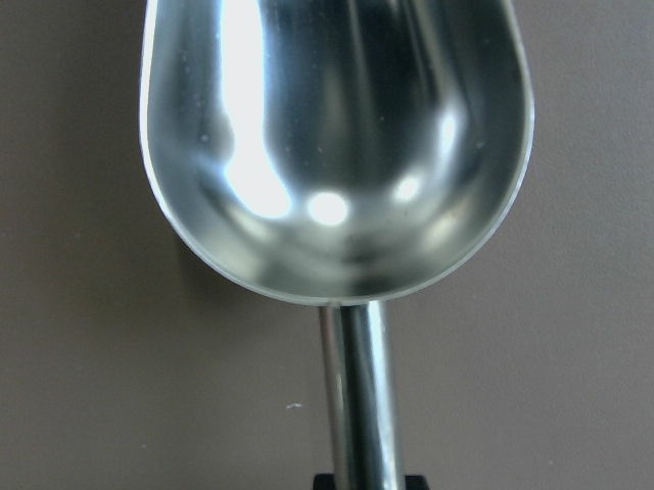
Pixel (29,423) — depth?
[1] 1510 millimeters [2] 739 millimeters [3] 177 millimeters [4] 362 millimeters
3

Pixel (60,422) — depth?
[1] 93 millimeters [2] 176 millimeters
2

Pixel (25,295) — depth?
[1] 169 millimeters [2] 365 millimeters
1

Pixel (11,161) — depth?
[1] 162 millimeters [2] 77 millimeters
1

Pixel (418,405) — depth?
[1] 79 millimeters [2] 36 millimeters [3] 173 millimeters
3

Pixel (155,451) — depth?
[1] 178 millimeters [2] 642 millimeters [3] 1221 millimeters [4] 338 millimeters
1

